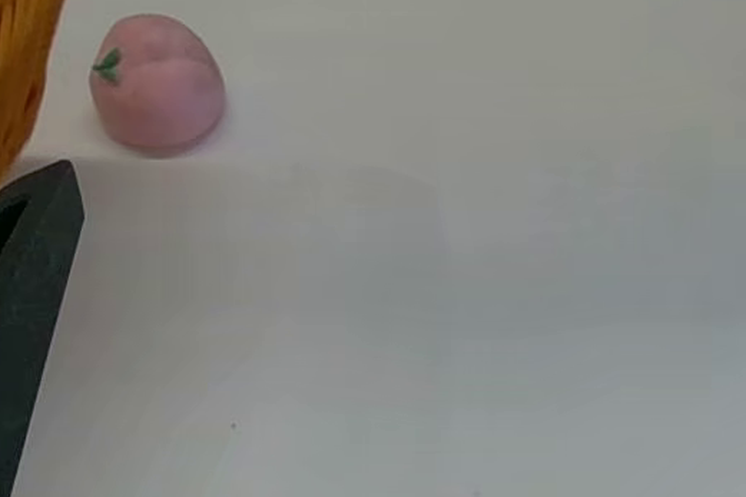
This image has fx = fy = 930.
Prompt: Based on the photo, is the pink peach at (152, 82) narrow enough to grip with fingers that open to 90 mm?
Response: yes

Prompt: To place the pink peach at (152, 82) at the horizontal centre of the image, should we move it left or right?
Response: right

